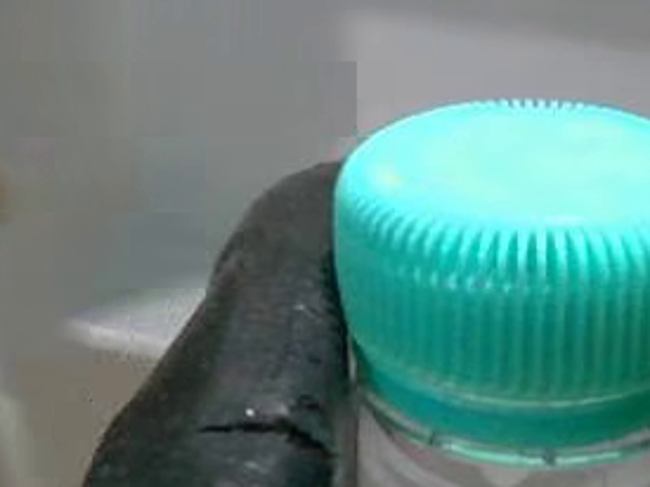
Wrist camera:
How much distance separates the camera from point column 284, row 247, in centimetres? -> I'd say 7.5 centimetres.
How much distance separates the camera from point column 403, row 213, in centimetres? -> I'd say 6.4 centimetres.
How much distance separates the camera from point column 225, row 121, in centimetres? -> I'd say 31.8 centimetres.
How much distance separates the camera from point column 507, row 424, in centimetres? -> I'd say 6.4 centimetres.
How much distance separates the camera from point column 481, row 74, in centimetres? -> I'd say 29.5 centimetres.
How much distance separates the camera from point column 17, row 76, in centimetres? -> I'd say 25.7 centimetres.
